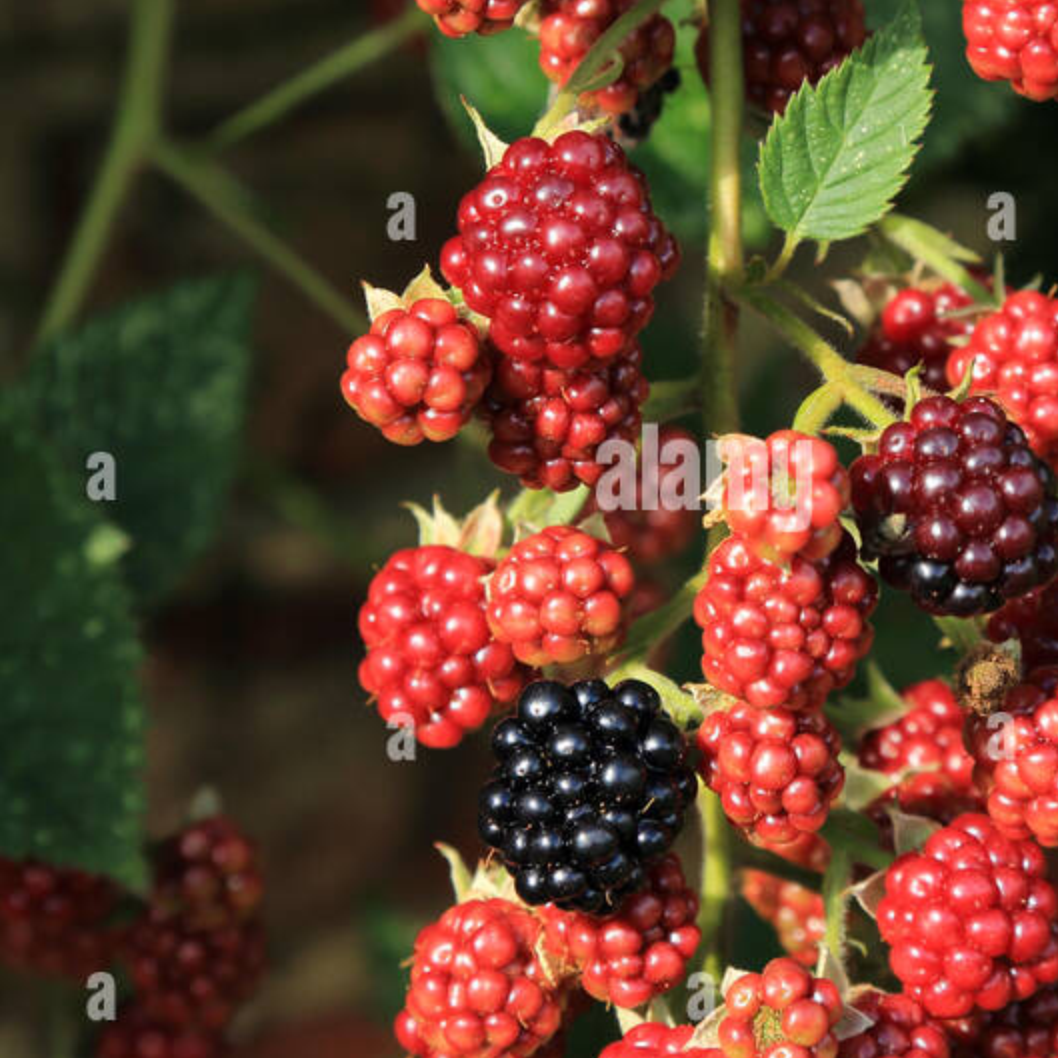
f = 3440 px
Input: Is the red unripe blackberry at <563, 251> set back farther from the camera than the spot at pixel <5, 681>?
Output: No.
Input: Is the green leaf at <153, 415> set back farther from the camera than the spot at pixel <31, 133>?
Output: No.
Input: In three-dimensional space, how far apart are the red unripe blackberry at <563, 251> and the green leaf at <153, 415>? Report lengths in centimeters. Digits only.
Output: 8.8
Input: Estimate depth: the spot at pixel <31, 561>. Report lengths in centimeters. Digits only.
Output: 29.3
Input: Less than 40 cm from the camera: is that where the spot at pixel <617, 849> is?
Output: Yes.
